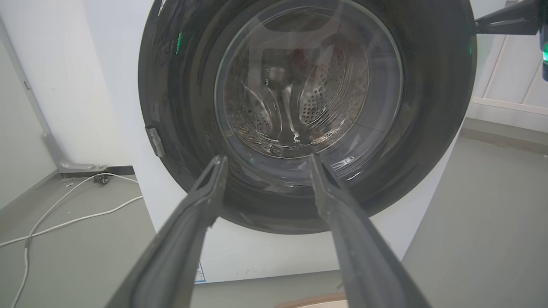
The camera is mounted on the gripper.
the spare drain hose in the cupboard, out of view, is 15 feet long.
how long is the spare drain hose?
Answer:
15 feet
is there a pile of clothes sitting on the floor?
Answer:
no, there isn't
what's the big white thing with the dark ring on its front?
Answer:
a washing machine
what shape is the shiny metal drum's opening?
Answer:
it's round.
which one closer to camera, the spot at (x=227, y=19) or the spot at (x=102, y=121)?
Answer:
the spot at (x=227, y=19)
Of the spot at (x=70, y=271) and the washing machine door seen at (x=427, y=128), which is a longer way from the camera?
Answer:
the spot at (x=70, y=271)
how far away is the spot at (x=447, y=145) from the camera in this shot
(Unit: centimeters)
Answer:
35.0 cm
